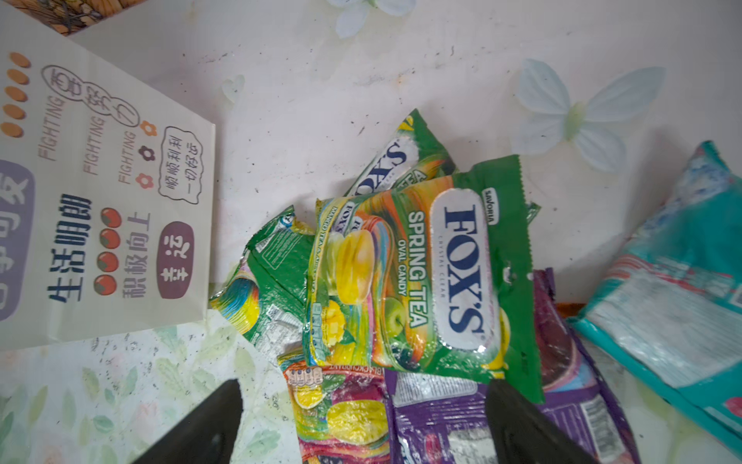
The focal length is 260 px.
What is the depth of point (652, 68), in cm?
20.6
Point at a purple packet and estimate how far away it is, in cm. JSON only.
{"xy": [439, 405], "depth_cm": 17.8}
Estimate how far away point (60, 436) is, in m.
0.34
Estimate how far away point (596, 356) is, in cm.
18.3
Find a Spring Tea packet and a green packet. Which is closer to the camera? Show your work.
Spring Tea packet: at (341, 403), depth ≈ 20.4 cm
Green packet: at (421, 287), depth ≈ 16.8 cm
Compare the depths: 16.8 < 20.4
Closer: green packet
